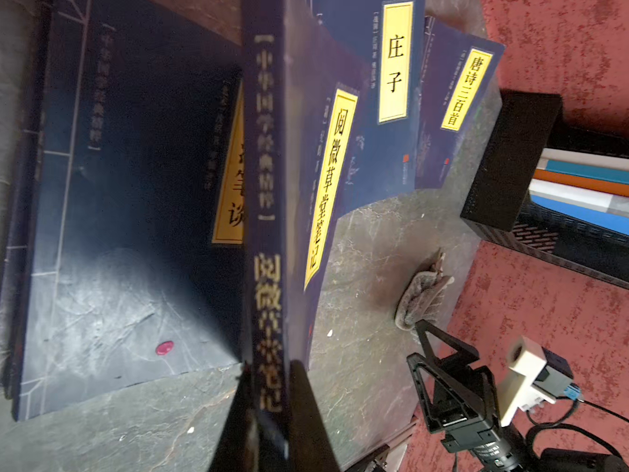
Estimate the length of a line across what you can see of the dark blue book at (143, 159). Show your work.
Physical span: about 18.3 cm
Edges: (123, 386), (157, 4)
Apparent span = sqrt((157 - 123)^2 + (386 - 4)^2) = 384 px
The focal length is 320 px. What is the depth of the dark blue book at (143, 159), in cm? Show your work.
Depth = focal length * physical span / apparent span = 320 * 18.3 / 384 = 15.2 cm
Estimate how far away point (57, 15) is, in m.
0.118
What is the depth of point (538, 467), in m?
0.342
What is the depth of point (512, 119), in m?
0.624
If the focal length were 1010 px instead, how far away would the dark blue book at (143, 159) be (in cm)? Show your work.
Depth = focal length * physical span / apparent span = 1010 * 18.3 / 384 = 48.1 cm
